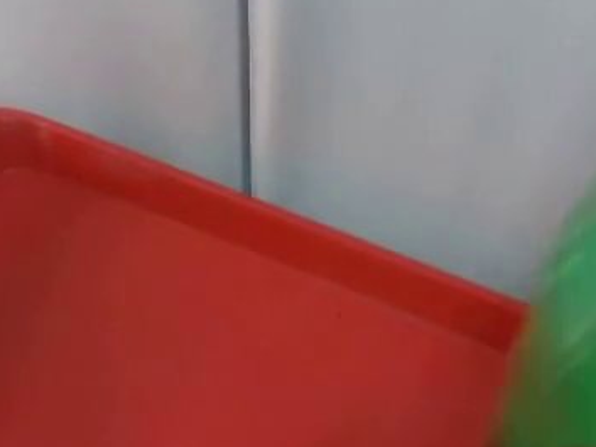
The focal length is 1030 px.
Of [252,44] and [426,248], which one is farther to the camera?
[426,248]

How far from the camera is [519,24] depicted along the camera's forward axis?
0.787 ft

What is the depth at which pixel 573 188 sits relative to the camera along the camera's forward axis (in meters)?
0.267

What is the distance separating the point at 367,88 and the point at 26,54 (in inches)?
4.55

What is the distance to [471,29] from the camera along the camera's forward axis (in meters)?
0.246

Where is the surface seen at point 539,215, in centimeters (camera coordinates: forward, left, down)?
(27.7, -6.5, -0.2)

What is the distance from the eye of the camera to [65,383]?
295mm

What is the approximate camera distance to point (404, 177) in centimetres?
28.9

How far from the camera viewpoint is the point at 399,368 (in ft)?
0.992

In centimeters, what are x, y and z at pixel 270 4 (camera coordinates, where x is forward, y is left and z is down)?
(26.9, 0.7, -5.6)

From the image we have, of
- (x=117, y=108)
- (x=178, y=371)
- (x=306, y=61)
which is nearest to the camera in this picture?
(x=306, y=61)

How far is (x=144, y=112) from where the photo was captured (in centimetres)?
31.9

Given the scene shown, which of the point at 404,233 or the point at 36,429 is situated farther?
the point at 404,233

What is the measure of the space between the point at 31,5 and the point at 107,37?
2.5cm

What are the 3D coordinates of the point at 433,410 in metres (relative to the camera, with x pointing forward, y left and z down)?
(0.293, -0.039, 0.054)

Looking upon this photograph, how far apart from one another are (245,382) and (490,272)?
0.258ft

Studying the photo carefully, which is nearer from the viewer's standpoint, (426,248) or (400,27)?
(400,27)

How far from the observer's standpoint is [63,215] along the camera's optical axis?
33.4 cm

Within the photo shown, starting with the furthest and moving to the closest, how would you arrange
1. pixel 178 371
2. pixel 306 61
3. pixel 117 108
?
pixel 117 108 → pixel 178 371 → pixel 306 61

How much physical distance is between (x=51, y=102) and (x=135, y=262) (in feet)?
0.192

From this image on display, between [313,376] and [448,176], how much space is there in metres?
0.071

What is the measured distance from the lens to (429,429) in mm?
289
